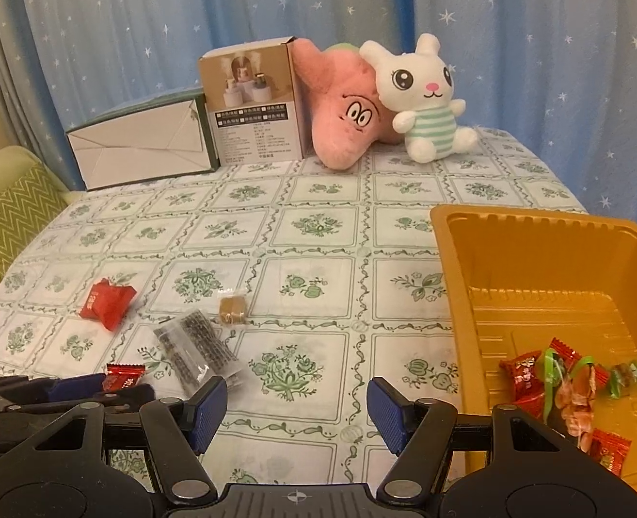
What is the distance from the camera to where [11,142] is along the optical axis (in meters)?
1.106

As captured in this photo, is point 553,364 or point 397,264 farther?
point 397,264

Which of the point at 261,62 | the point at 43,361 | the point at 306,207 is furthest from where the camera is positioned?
the point at 261,62

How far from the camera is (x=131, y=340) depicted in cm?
27.4

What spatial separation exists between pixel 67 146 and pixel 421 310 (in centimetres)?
144.5

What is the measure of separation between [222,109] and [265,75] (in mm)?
85

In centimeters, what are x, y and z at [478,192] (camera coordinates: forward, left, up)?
(40.8, -19.5, 8.4)

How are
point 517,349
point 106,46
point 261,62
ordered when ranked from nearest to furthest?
point 517,349 → point 261,62 → point 106,46

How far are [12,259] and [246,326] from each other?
108.3cm

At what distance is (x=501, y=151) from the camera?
0.518 metres

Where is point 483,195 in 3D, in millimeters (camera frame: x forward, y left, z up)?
(402, -198, 79)

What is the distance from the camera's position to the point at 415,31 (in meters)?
0.556

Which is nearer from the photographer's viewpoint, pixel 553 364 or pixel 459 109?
pixel 553 364

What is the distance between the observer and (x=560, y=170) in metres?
0.656

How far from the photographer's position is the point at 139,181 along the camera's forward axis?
21.74 inches

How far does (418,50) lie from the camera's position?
17.84 inches

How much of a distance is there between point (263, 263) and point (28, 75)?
135.9 cm

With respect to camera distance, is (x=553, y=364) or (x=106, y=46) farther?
(x=106, y=46)

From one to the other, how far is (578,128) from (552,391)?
693 millimetres

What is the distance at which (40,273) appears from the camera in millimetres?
375

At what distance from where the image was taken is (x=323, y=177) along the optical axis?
0.467 metres

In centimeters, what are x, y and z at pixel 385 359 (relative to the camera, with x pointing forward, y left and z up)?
(23.9, -4.6, -6.7)

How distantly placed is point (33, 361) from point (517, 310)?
0.437 metres
